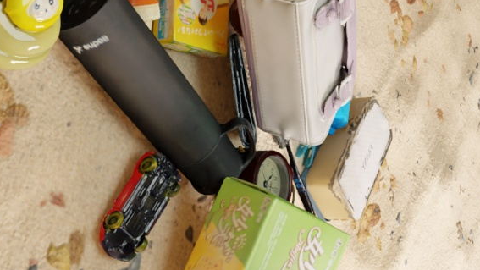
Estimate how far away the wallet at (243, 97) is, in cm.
84.3
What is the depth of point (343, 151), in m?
1.005
